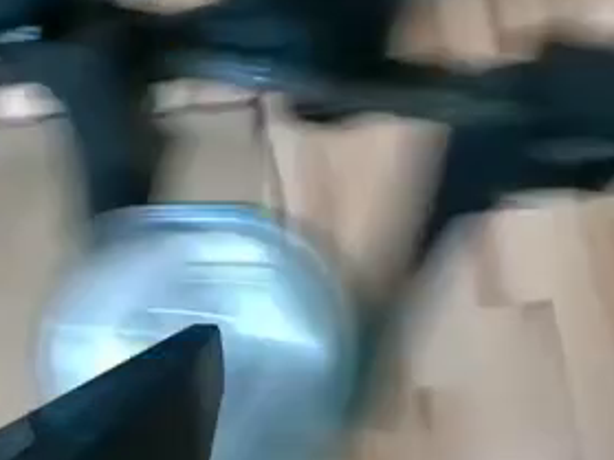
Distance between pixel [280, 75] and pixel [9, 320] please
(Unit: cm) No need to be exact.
16 centimetres

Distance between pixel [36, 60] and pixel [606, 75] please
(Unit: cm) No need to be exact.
13 centimetres

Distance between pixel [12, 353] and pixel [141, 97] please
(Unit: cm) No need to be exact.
13 centimetres

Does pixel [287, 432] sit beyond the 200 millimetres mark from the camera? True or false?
False

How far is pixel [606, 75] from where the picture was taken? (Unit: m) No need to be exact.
0.15 metres

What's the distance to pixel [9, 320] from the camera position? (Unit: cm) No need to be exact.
28 centimetres

